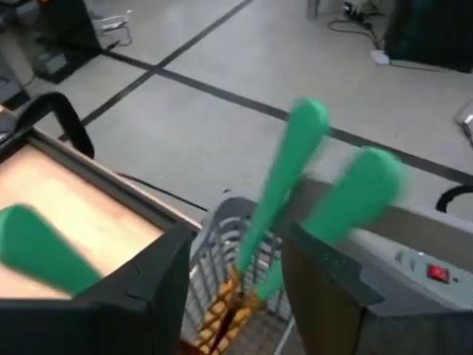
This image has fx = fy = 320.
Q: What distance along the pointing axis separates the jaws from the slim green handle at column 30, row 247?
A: 0.7cm.
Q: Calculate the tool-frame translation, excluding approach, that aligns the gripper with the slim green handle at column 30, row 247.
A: 7.7cm to the left, 1.0cm down.
